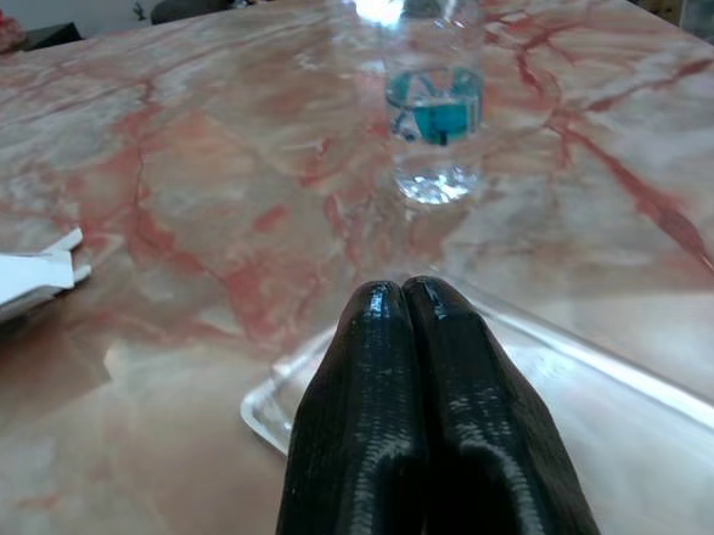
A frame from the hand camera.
* **depth order the point at <96, 516> vs the point at <135, 353> - farther:** point at <135, 353>
* **the point at <444, 130> vs the point at <257, 459> nearer:** point at <257, 459>
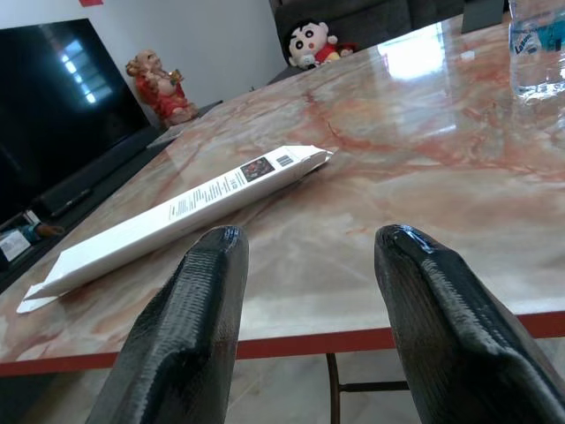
* **depth order the point at <357, 140> vs the point at <124, 324> - farther:** point at <357, 140>
* **the point at <416, 392> vs the point at <461, 157> nearer:** point at <416, 392>
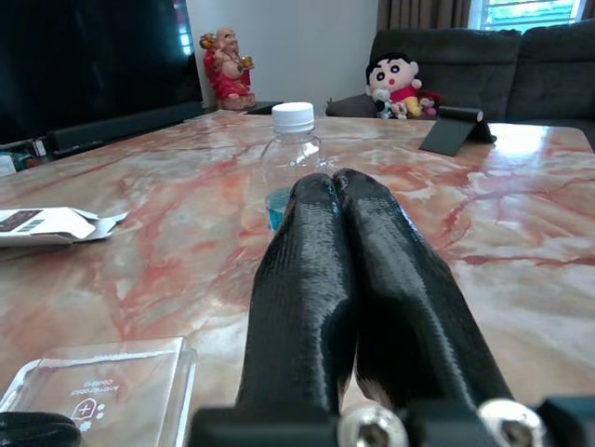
* **depth order the point at <31, 386> vs the point at <495, 183> - farther:** point at <495, 183>
* **the point at <244, 128> vs the point at <104, 308> nearer:** point at <104, 308>
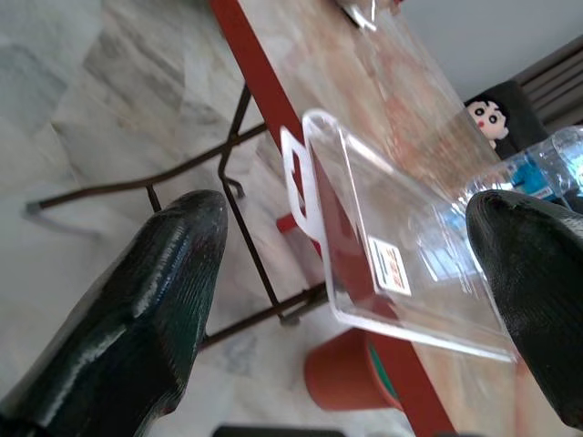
* **depth order the point at <418, 222> vs the point at <453, 190> - farther:** point at <453, 190>
* **the point at <56, 271> vs the point at <119, 259> nearer:** point at <119, 259>
